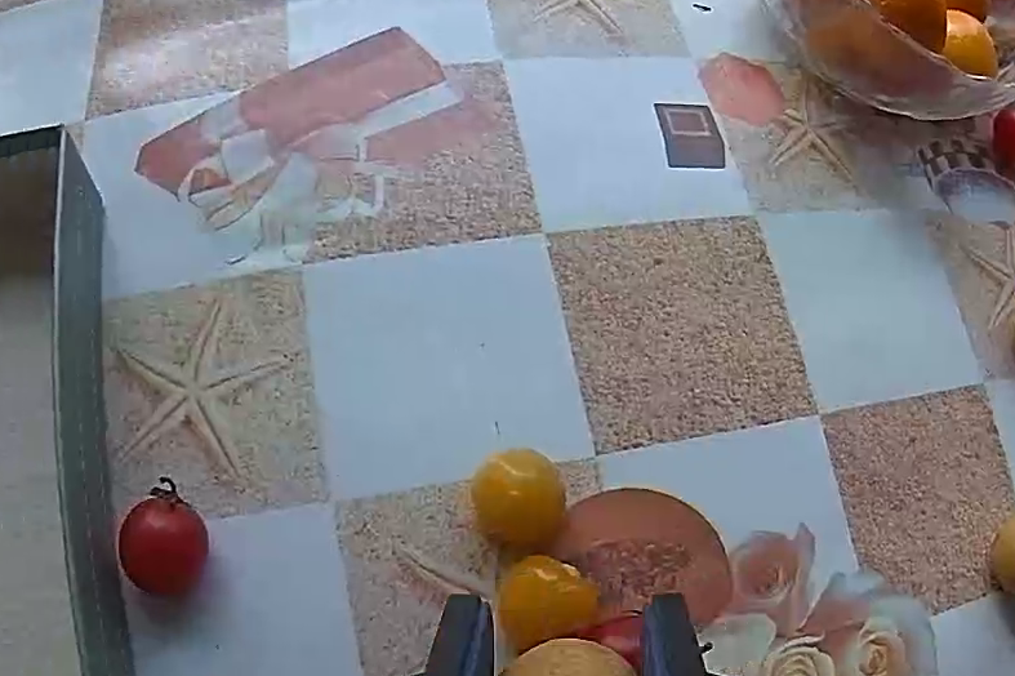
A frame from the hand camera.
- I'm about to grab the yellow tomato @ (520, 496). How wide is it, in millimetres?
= 21
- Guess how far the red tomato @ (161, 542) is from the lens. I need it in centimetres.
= 15.7
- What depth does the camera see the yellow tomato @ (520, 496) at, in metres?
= 0.177
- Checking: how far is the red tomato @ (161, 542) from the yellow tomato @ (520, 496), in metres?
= 0.081
